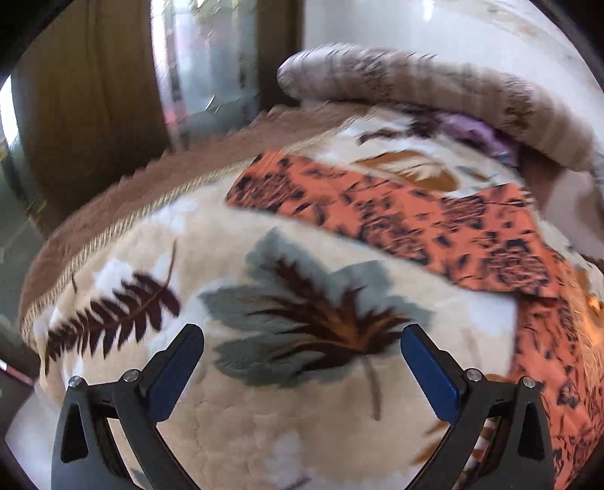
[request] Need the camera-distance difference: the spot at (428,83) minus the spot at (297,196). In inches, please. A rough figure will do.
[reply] by 2 inches
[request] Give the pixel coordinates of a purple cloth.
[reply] (476,132)
